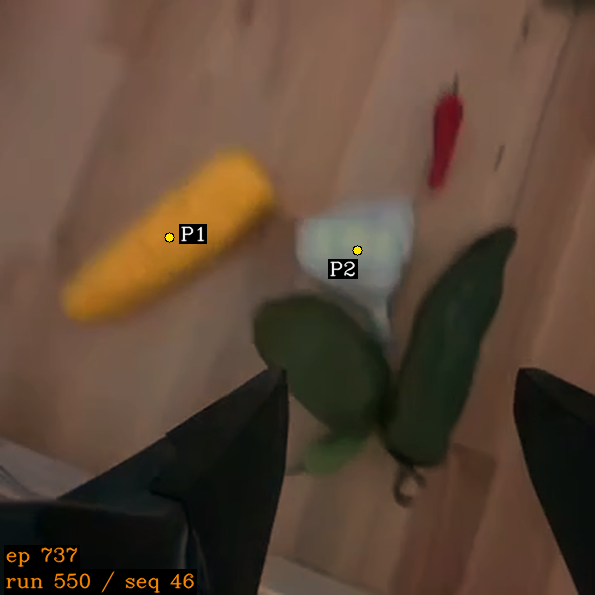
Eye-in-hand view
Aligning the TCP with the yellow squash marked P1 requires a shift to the left.
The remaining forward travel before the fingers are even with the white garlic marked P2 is 5 inches.
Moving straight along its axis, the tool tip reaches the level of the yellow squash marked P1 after 6 inches.
